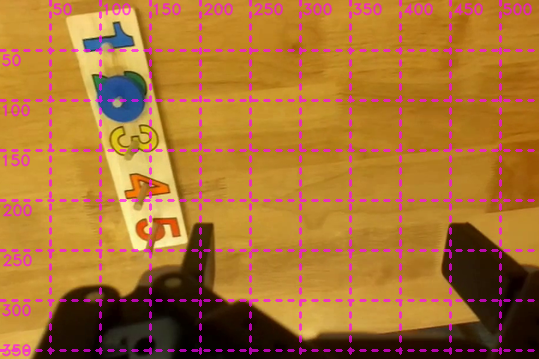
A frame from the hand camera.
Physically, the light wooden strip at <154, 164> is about 21.8 cm in length.
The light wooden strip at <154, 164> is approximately 5.6 cm in width.
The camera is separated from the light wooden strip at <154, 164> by 39.2 cm.
